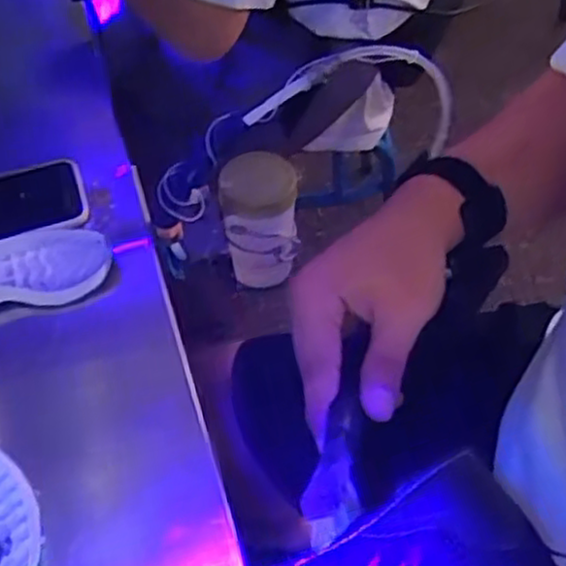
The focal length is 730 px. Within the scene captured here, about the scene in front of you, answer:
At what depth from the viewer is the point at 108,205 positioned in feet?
2.134

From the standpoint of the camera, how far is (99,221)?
0.642 m

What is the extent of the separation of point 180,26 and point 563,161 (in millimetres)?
373

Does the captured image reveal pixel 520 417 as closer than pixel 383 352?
No

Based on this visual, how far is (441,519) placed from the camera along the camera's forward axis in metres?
0.307

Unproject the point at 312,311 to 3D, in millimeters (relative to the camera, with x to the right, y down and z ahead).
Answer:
(16, 15, 397)

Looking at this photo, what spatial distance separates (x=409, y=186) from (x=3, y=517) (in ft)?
1.159

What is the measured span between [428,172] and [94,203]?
1.089 ft

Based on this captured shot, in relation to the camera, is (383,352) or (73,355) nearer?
(383,352)

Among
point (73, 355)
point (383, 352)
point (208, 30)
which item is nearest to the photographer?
point (383, 352)

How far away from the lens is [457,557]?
302mm

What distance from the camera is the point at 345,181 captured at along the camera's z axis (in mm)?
1058

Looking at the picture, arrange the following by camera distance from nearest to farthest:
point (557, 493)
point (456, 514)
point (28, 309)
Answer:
point (456, 514) → point (557, 493) → point (28, 309)

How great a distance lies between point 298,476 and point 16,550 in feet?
0.908

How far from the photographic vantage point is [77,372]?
1177 millimetres

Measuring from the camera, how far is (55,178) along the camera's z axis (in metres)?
0.675

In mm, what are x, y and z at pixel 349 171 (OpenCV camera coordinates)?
(96, -163, 1047)

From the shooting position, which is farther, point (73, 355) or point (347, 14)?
point (73, 355)

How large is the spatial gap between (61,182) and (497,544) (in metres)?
0.519

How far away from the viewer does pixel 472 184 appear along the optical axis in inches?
17.29

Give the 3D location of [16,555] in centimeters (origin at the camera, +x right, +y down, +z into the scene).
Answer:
(-17.7, 18.0, 49.6)

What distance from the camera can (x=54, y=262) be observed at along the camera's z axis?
2.038 feet

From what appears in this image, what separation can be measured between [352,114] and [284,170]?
0.858ft
